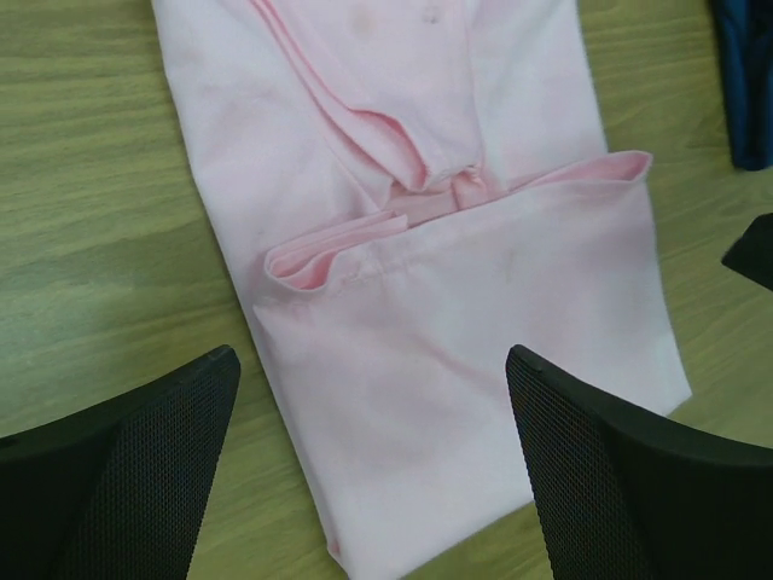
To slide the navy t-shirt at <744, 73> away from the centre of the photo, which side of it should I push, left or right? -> left
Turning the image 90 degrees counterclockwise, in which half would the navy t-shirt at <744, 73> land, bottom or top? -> top
